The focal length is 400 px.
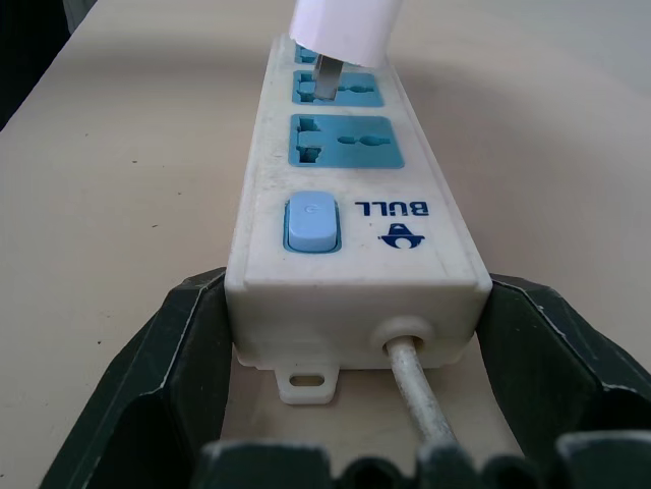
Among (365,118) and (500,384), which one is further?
(365,118)

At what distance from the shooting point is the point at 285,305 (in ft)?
0.265

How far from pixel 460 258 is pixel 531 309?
0.056 feet

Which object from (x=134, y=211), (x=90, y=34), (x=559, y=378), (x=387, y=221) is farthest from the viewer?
(x=90, y=34)

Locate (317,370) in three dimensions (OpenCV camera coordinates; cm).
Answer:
(-0.1, 2.9, 9.3)

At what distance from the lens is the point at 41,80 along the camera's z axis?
19.5cm

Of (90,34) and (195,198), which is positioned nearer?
(195,198)

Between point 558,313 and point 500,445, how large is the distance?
40mm

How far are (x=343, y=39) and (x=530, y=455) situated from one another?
90 mm

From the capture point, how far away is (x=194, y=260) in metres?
0.122

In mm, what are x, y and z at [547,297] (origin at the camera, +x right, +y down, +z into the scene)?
(42, 10, 73)

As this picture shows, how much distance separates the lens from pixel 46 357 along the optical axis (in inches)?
3.78

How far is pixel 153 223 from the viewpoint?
0.133 meters

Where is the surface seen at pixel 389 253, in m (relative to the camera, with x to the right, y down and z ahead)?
(0.014, 0.002, 0.084)

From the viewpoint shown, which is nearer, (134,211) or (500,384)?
(500,384)

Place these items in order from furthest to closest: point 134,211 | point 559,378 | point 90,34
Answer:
point 90,34 → point 134,211 → point 559,378

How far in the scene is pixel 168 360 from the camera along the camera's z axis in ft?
0.200

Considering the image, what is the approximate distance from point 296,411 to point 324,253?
0.041 meters

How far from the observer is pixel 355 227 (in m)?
0.089

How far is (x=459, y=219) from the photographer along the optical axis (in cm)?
9.2

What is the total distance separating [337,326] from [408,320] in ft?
0.049

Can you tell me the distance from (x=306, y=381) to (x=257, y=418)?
14 mm

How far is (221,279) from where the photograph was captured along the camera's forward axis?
0.082 m
